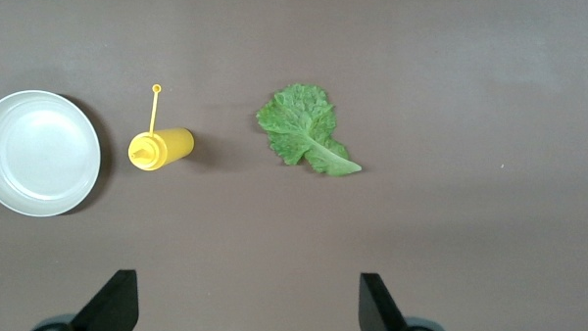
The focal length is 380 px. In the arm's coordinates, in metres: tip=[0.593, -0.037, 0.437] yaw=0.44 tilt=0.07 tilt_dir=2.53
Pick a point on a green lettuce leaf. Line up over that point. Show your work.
Green lettuce leaf: pixel (305, 129)
Spot straight below the gripper: (278, 166)
Error right in the image ≈ 0.042 m
Error up in the image ≈ 0.059 m
Image right, in the arm's axes = (cos(yaw), sin(yaw)) = (cos(0.44), sin(0.44)) = (0.905, 0.426)
Image up, in the arm's axes = (-sin(yaw), cos(yaw)) = (-0.426, 0.905)
Move = error right · image right + error up · image up = 0.042 · (0.905, 0.426) + 0.059 · (-0.426, 0.905) = (0.013, 0.071) m
Goal = tip + move = (0.593, -0.037) + (0.013, 0.071) = (0.606, 0.034) m
Distance to move = √(0.013² + 0.071²) = 0.072 m
Lined up before the move (within 0.02 m)? 0.072 ≥ 0.02, so no
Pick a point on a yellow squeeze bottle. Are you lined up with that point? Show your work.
Yellow squeeze bottle: pixel (160, 148)
Spot straight below the gripper: (278, 166)
Error right in the image ≈ -0.139 m
Error up in the image ≈ 0.040 m
Image right, in the arm's axes = (cos(yaw), sin(yaw)) = (cos(0.44), sin(0.44)) = (0.905, 0.426)
Image up, in the arm's axes = (-sin(yaw), cos(yaw)) = (-0.426, 0.905)
Move = error right · image right + error up · image up = -0.139 · (0.905, 0.426) + 0.040 · (-0.426, 0.905) = (-0.143, -0.023) m
Goal = tip + move = (0.593, -0.037) + (-0.143, -0.023) = (0.450, -0.060) m
Distance to move = √((-0.143)² + (-0.023)²) = 0.145 m
Lined up (within 0.02 m)? 0.145 ≥ 0.02, so no
